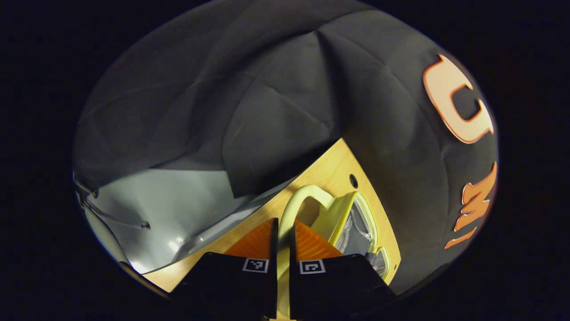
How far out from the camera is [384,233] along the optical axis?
45.8 cm

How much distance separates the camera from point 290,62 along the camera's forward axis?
0.38 m

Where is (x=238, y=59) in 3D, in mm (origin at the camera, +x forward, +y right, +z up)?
(311, -141, 364)

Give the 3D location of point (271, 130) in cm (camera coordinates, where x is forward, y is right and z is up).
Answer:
(58.9, -5.2, 15.6)

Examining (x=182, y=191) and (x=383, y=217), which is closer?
(x=383, y=217)

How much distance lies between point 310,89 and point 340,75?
5.29 inches

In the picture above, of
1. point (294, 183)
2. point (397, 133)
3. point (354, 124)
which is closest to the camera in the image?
point (294, 183)

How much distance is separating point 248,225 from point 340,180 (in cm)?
30.4

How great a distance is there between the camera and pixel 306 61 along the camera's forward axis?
1.238ft

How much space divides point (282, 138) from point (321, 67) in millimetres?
379

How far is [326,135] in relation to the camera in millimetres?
594

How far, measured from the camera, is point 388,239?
1.527 feet

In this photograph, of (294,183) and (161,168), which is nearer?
(294,183)

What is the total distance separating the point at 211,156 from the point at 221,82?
0.48 metres

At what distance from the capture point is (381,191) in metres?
0.52

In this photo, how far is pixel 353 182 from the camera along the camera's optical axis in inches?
17.55

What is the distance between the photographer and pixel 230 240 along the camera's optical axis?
154 mm

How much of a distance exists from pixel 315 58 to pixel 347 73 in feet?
0.41

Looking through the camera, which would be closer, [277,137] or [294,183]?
[294,183]

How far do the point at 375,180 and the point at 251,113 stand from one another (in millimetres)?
613

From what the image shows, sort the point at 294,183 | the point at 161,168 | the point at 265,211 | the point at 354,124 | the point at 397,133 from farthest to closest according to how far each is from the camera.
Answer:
1. the point at 161,168
2. the point at 354,124
3. the point at 397,133
4. the point at 294,183
5. the point at 265,211

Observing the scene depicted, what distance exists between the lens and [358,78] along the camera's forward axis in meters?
0.36

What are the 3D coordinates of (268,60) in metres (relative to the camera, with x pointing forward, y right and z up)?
(0.368, -0.055, 0.400)
